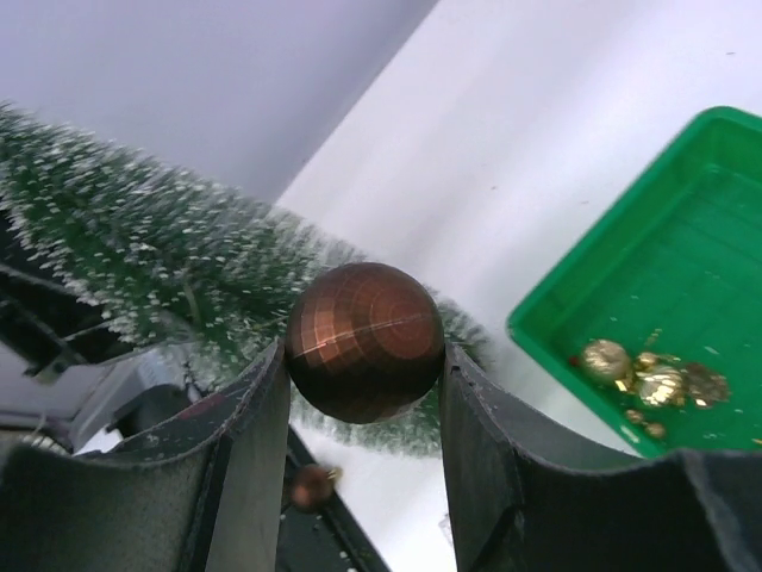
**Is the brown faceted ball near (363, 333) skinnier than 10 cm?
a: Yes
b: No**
a

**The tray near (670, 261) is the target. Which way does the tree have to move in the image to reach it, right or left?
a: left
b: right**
b

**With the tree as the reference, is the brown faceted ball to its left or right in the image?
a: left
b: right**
b

